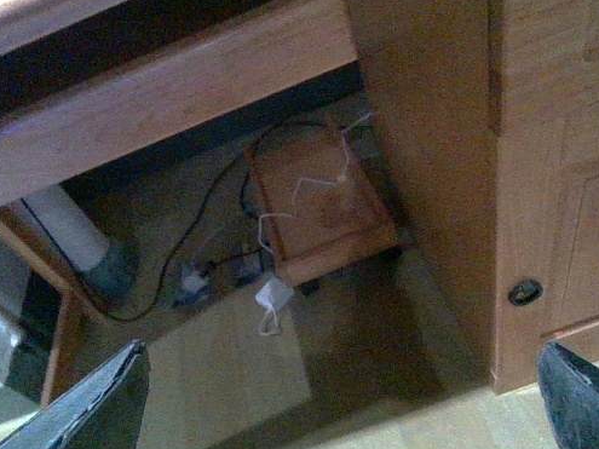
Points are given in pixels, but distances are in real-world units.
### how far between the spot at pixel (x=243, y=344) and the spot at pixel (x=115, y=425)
84.9 cm

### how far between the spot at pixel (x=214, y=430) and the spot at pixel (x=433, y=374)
37.8 cm

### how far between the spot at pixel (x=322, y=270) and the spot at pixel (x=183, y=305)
32.1 cm

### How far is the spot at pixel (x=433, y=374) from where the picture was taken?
75.5 cm

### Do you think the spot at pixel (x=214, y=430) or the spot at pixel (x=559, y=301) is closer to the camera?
the spot at pixel (x=559, y=301)

